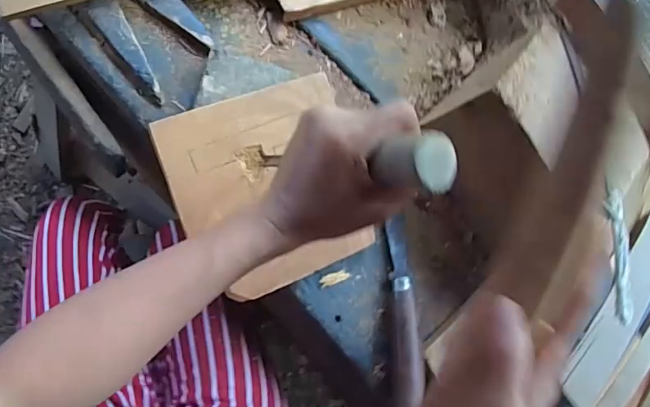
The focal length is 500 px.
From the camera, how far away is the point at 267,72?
0.50 m

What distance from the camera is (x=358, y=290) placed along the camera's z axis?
1.673 ft

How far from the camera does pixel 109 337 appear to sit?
0.26 metres

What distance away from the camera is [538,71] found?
0.44 meters

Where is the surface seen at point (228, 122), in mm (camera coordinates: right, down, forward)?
(-90, -76, 462)

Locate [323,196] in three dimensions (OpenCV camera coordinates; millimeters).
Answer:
(-1, -4, 297)

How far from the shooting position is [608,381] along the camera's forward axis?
494 mm

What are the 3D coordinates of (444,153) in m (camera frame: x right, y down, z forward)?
(0.063, -0.025, 0.256)

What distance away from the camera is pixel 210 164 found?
1.482 feet

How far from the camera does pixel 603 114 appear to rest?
0.758 feet

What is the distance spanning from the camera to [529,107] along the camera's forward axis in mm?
427

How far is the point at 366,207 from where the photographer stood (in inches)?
11.89
